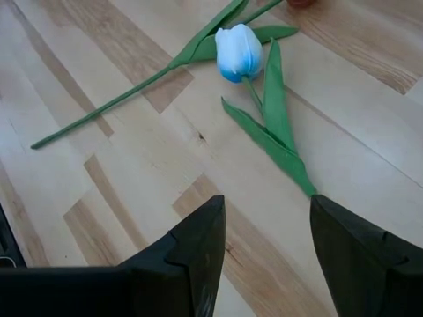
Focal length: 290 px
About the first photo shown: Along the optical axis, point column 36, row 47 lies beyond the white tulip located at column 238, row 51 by 6.5 inches.
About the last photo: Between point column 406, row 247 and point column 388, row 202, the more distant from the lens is point column 388, row 202.
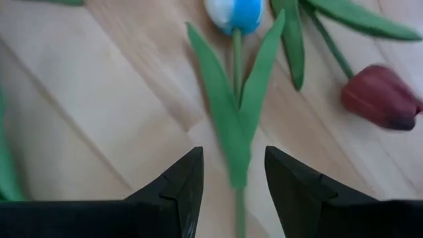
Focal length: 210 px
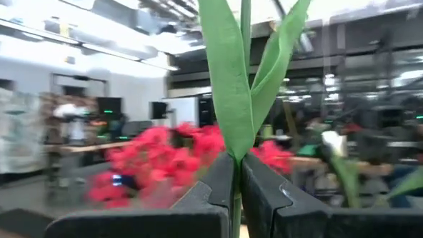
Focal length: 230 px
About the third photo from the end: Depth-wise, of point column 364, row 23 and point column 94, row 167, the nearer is point column 364, row 23.
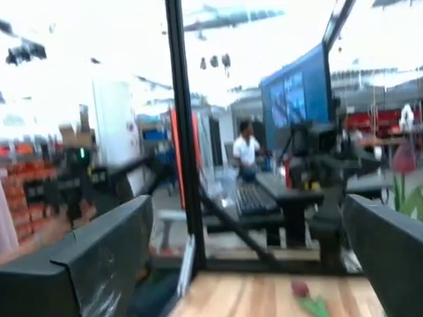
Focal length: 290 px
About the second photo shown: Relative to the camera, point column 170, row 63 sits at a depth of 5.2 inches.
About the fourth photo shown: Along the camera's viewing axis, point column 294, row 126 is 25.0 inches out.
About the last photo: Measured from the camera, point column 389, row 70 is 184.8 inches away.
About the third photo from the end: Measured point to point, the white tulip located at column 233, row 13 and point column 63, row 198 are 5.4 inches apart.
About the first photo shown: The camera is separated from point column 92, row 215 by 10.5 inches.
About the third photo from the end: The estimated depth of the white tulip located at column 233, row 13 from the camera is 4.6 inches.
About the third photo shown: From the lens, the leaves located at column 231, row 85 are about 4.0 inches away.
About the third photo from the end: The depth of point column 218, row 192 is 5.3 inches.
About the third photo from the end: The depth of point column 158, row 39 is 5.2 inches.
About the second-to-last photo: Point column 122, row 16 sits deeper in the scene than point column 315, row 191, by 36.4 inches.
